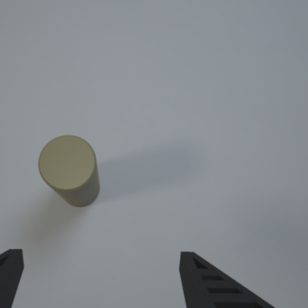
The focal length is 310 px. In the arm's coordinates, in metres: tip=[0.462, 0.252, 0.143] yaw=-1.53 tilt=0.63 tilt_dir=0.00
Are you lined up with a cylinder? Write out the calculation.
Cylinder: pixel (70, 169)
Spot straight below the gripper: (104, 247)
Gap right in the image ≈ -0.016 m
Gap up in the image ≈ 0.038 m
Image right, in the arm's axes = (cos(yaw), sin(yaw)) = (cos(-1.53), sin(-1.53)) = (0.041, -0.999)
Image up, in the arm's axes = (-sin(yaw), cos(yaw)) = (0.999, 0.041)
Move = gap right * image right + gap up * image up = -0.016 * (0.041, -0.999) + 0.038 * (0.999, 0.041) = (0.037, 0.018) m
Target = tip + move = (0.462, 0.252) + (0.037, 0.018) = (0.499, 0.270) m
Length of the move = sqrt(0.037^2 + 0.018^2) = 0.041 m
Lined up (within 0.02 m)? 0.041 >= 0.02, so no
